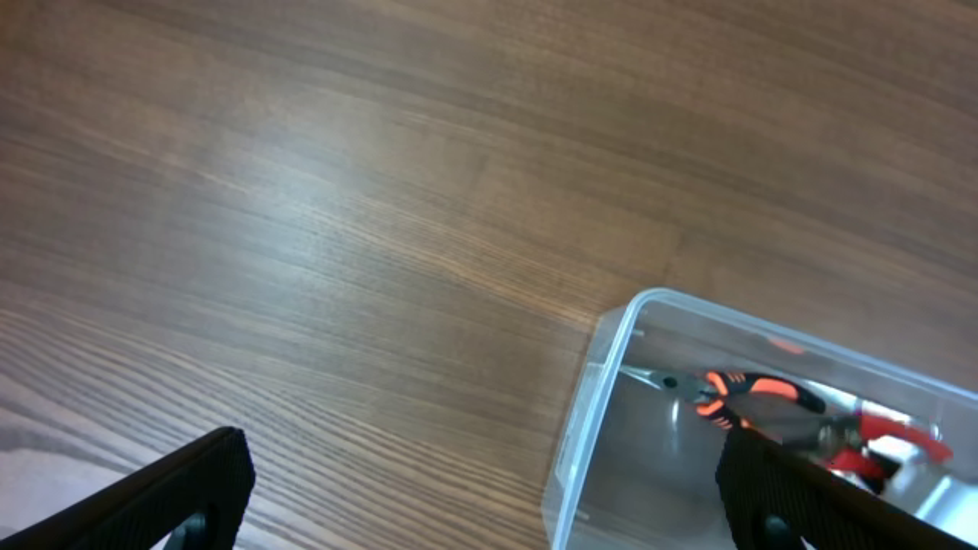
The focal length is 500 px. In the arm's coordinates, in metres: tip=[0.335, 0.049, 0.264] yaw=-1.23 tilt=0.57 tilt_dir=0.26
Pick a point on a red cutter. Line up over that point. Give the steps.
Red cutter: at (896, 430)
Going straight down, the gripper lands at: (469, 363)
Offset right in the picture ≈ 0.333 m
Offset up in the picture ≈ -0.050 m
Picture right, in the arm's axes = (cos(yaw), sin(yaw)) = (cos(-1.23), sin(-1.23)) = (0.334, -0.942)
Picture up, in the arm's axes = (-sin(yaw), cos(yaw)) = (0.942, 0.334)
Move = offset right * picture right + offset up * picture up = 0.333 * (0.334, -0.942) + (-0.050) * (0.942, 0.334) = (0.064, -0.330) m
Target = tip + move = (0.335, 0.049) + (0.064, -0.330) = (0.399, -0.281) m
Distance to move = sqrt(0.064^2 + (-0.330)^2) = 0.336 m
Lined up before moving (within 0.02 m)? 0.336 >= 0.02, so no
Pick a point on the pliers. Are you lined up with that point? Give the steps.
Pliers: at (777, 387)
Going straight down, the gripper lands at: (469, 363)
Offset right in the picture ≈ 0.239 m
Offset up in the picture ≈ -0.018 m
Picture right, in the arm's axes = (cos(yaw), sin(yaw)) = (cos(-1.23), sin(-1.23)) = (0.334, -0.942)
Picture up, in the arm's axes = (-sin(yaw), cos(yaw)) = (0.942, 0.334)
Move = offset right * picture right + offset up * picture up = 0.239 * (0.334, -0.942) + (-0.018) * (0.942, 0.334) = (0.063, -0.231) m
Target = tip + move = (0.335, 0.049) + (0.063, -0.231) = (0.398, -0.182) m
Distance to move = sqrt(0.063^2 + (-0.231)^2) = 0.239 m
Lined up (within 0.02 m)? 0.239 >= 0.02, so no
